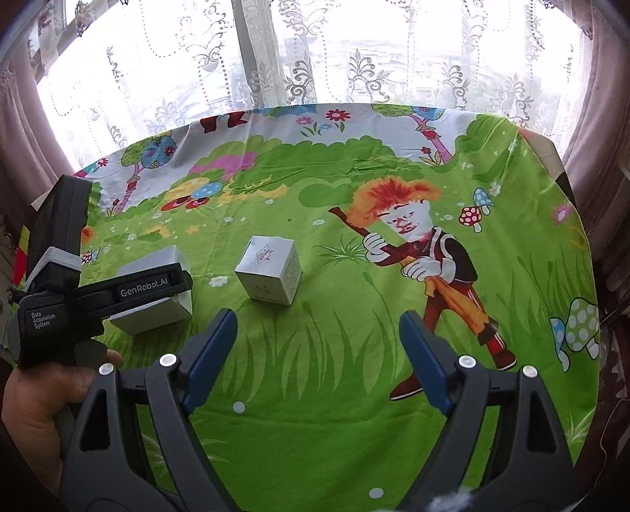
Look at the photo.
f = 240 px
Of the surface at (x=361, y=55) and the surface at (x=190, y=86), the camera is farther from the surface at (x=190, y=86).
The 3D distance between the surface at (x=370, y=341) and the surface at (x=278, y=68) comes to 48 cm.
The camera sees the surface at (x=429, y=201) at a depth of 27 cm.
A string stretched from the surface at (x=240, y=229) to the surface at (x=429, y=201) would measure 23 cm.
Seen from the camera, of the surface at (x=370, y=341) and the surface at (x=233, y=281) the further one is the surface at (x=233, y=281).
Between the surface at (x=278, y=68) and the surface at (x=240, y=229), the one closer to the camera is the surface at (x=240, y=229).
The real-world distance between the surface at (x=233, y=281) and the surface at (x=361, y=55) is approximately 45 cm.
